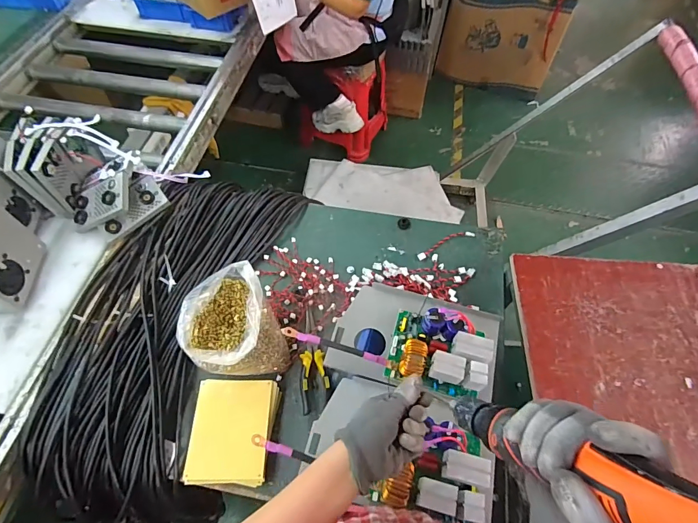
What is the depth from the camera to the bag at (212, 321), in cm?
68.7
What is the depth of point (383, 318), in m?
0.600
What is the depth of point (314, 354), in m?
0.719
